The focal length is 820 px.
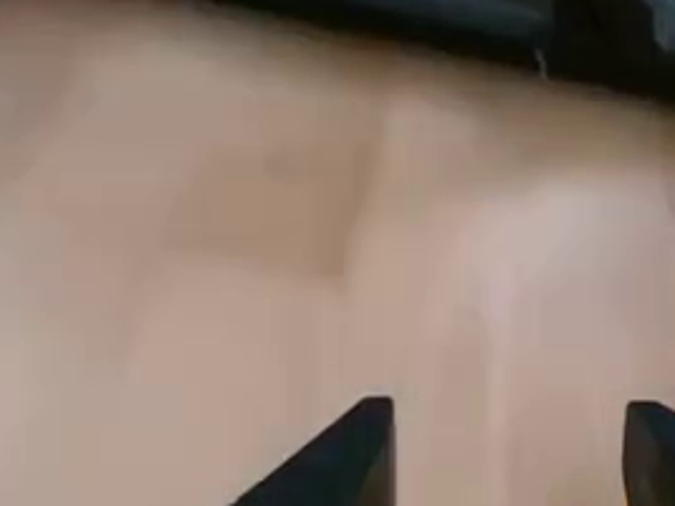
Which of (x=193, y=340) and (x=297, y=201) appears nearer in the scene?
(x=193, y=340)

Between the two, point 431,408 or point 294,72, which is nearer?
point 431,408

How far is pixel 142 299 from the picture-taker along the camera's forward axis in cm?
21.8

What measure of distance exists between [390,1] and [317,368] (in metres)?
0.149

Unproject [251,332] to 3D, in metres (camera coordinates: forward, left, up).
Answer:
(0.213, 0.021, -0.020)

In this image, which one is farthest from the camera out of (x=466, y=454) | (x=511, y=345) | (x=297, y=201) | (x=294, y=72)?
(x=294, y=72)

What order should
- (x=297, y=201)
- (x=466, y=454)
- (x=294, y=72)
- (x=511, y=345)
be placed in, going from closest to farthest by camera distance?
1. (x=466, y=454)
2. (x=511, y=345)
3. (x=297, y=201)
4. (x=294, y=72)

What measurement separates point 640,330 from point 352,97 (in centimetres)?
12.2

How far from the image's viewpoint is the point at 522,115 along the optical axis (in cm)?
28.6

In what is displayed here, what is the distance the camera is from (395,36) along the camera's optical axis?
30.4 centimetres

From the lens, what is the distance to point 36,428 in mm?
191

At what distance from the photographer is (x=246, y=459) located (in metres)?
0.190

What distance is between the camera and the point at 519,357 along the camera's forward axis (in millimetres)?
216

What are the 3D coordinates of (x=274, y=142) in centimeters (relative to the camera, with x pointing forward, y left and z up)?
(26.3, 1.9, 3.4)

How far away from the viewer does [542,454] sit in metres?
0.196

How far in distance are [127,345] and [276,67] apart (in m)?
0.123

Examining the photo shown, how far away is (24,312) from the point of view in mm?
212

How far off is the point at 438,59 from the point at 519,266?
9.9 centimetres

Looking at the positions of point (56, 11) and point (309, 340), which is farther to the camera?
point (56, 11)

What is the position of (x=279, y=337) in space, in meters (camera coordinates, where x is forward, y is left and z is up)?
(0.213, 0.014, -0.022)

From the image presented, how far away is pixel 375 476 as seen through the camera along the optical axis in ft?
0.304

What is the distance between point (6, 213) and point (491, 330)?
0.439ft

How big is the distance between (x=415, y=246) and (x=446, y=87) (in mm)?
79
